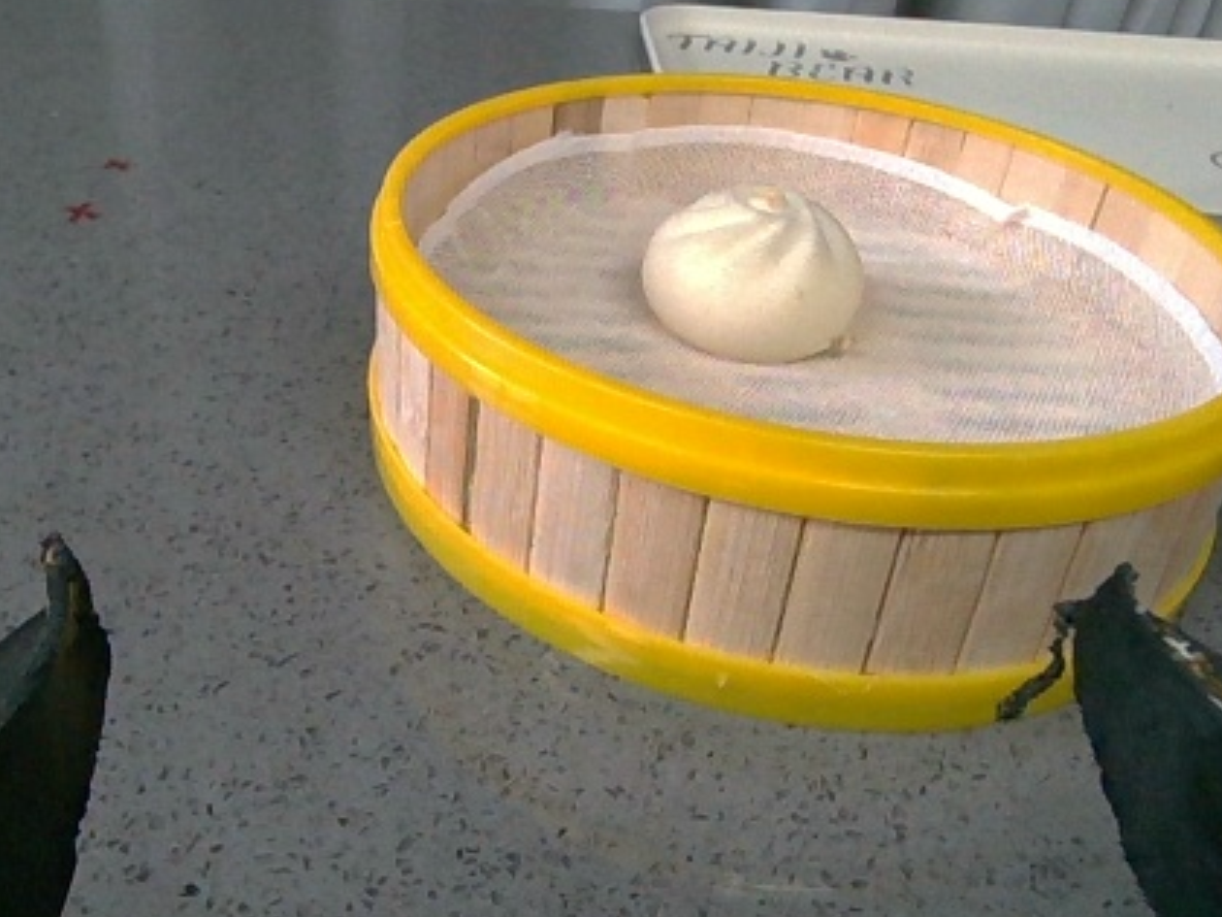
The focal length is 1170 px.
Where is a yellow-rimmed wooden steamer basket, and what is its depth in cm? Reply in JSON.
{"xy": [821, 577], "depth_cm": 21.4}
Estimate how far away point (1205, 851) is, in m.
0.08
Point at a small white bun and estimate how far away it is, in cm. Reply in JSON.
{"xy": [752, 272], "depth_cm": 28.9}
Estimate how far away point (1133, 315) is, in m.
0.31
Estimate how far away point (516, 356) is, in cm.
22.6
